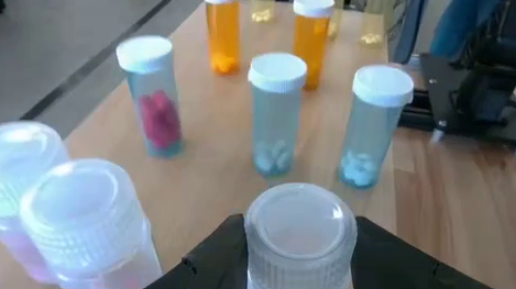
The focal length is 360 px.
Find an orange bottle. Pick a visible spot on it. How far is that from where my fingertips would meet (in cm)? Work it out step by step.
Where the fingertips would meet: pixel (305, 234), depth ~ 11.0 cm
Orange bottle: pixel (315, 3), depth ~ 22.8 cm
Forward = object depth - fingertip depth = 22.8 - 11.0 = 11.8 cm
Right of the fingertips ~ 1.8 cm
Down from the fingertips ~ -12.7 cm
Total distance = sqrt(forward**2 + right**2 + down**2) = sqrt(11.8**2 + 1.8**2 + (-12.7)**2) = 17.4 cm
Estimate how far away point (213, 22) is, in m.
0.25
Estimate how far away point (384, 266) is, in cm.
7.8
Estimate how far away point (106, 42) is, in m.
2.40
